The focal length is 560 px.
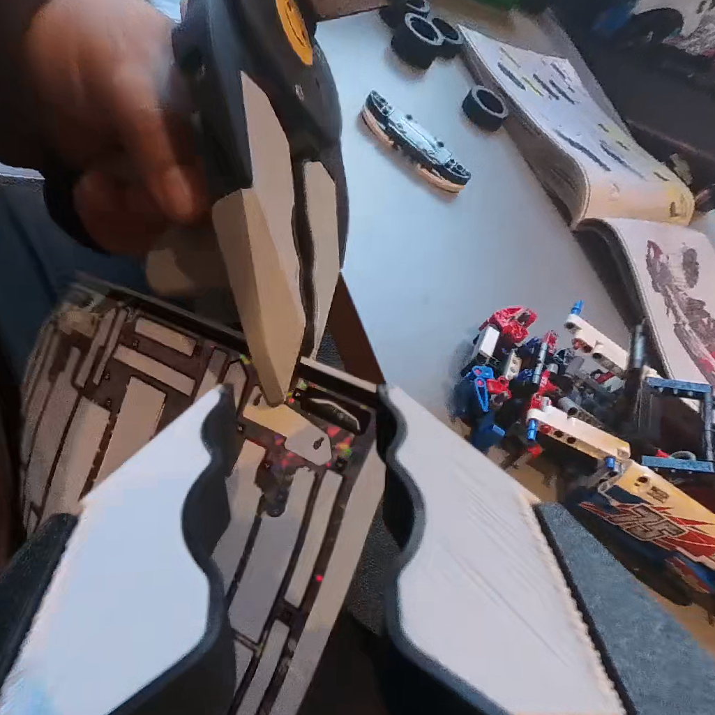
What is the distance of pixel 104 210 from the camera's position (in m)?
0.225

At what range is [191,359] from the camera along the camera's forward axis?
19.3 cm

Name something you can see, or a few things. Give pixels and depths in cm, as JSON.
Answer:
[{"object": "open instruction booklet", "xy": [576, 134], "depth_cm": 60.6}, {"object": "sheet", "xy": [112, 410], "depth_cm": 19.7}, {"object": "table", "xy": [424, 243], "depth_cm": 43.2}]

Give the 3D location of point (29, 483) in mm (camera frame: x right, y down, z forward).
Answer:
(-134, 52, 212)

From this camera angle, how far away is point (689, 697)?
64 mm

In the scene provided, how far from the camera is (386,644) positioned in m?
0.070

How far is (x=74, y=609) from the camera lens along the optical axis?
0.068 m

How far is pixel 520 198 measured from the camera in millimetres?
538

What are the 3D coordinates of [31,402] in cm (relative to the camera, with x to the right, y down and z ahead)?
(-13.5, 2.0, 22.0)

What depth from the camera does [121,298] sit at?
0.210m

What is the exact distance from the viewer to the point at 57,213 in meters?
0.249
